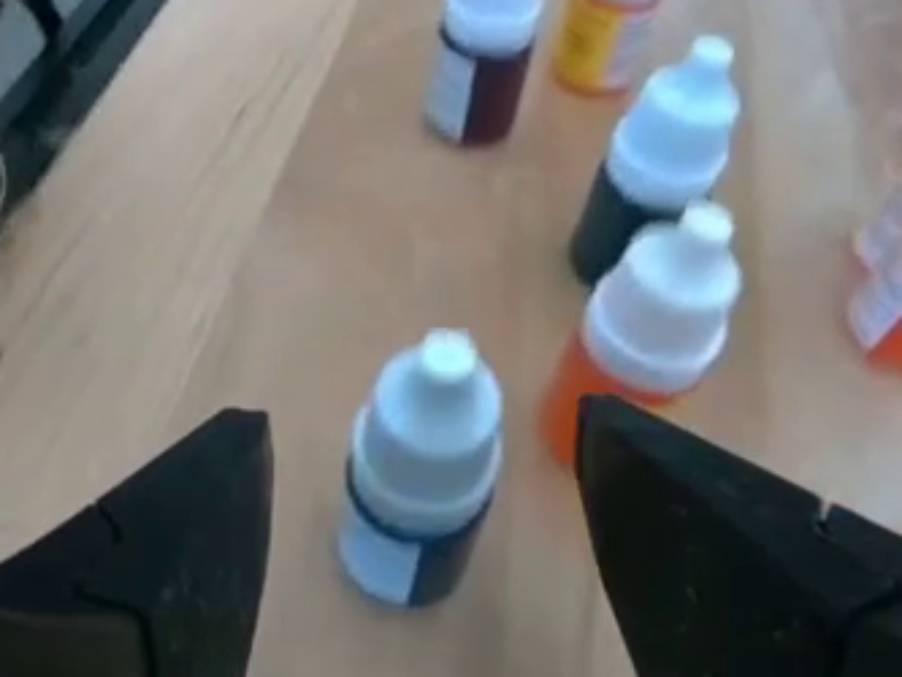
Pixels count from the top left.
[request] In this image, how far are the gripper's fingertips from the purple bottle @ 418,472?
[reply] 0.6 inches.
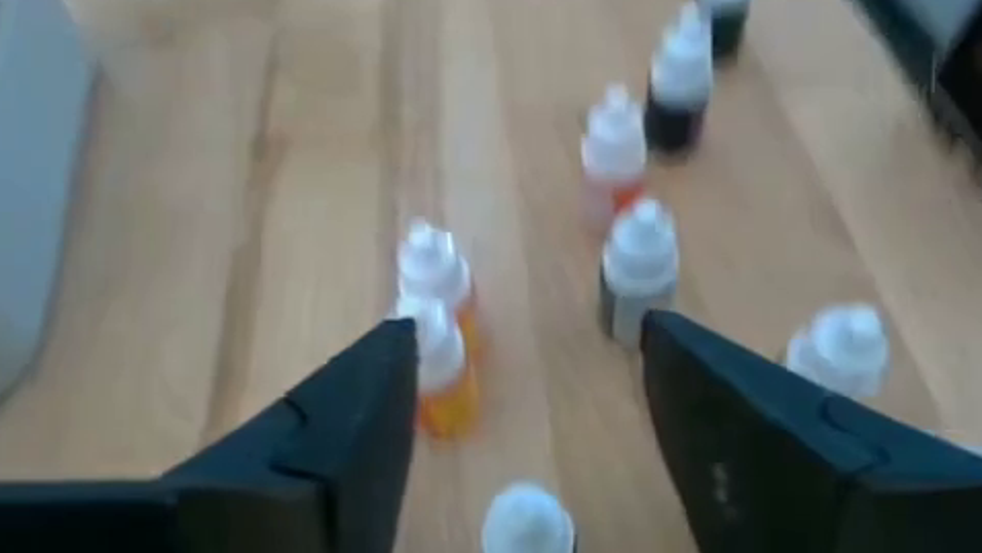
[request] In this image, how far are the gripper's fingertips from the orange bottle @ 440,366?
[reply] 1.8 inches.
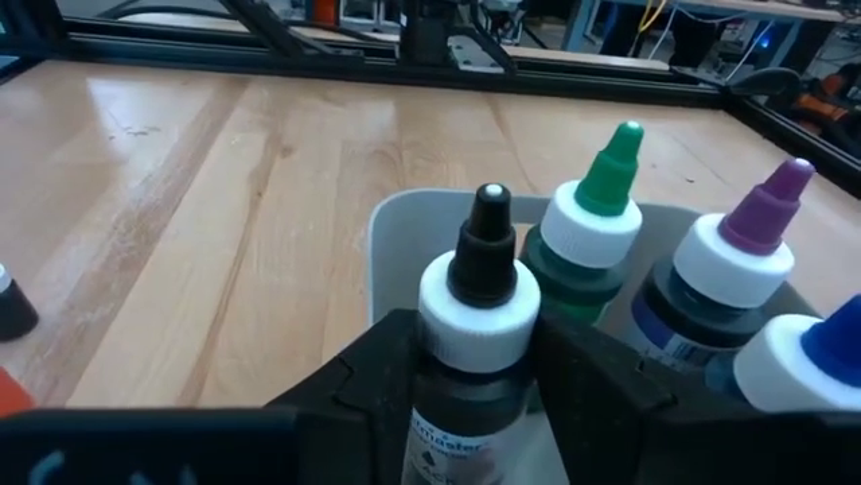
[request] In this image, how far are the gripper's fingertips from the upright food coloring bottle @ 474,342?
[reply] 0.9 inches.
